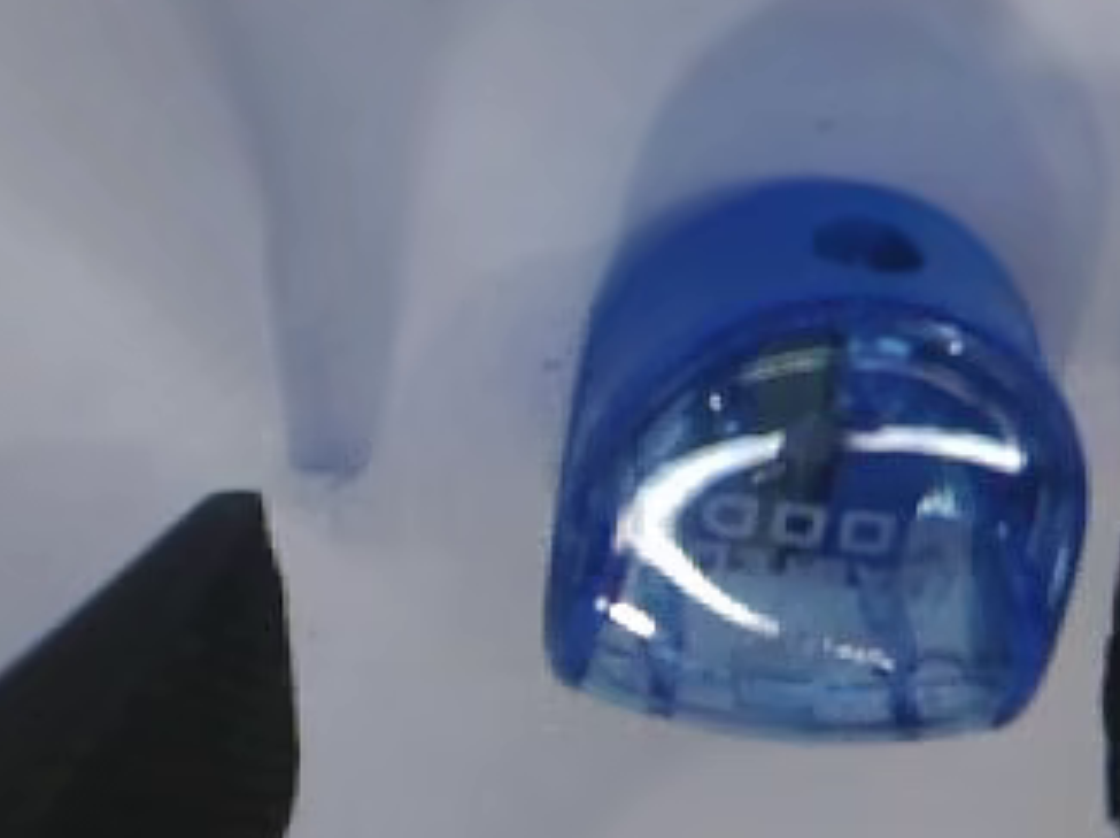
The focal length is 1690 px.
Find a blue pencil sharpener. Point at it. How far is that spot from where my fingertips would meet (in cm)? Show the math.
Where the fingertips would meet: at (694, 535), depth ≈ 12.1 cm
Blue pencil sharpener: at (821, 494), depth ≈ 11.4 cm
Forward = object depth − fingertip depth = 11.4 − 12.1 = -0.7 cm
Right of the fingertips ≈ 0.9 cm
Down from the fingertips ≈ -0.4 cm
Total distance = √(forward² + right² + down²) = √((-0.7)² + 0.9² + (-0.4)²) = 1.2 cm
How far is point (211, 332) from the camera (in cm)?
12.7
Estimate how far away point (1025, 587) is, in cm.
11.9
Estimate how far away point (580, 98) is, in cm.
12.0
